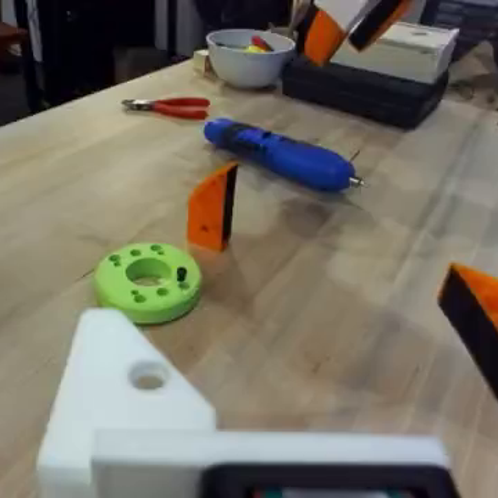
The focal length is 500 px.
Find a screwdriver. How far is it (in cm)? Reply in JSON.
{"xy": [296, 159], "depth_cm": 58.4}
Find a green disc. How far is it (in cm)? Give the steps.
Position in the image: (147, 278)
Edges: (96, 283), (201, 283)
Span in pixels = 201 - 96 = 105 px
Real span ≈ 8.5 cm
Distance from the camera = focal length × real span / span in pixels = 500 × 8.5 / 105 = 40.5 cm
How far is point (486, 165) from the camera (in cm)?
67.3
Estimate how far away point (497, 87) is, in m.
1.08
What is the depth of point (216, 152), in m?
0.66
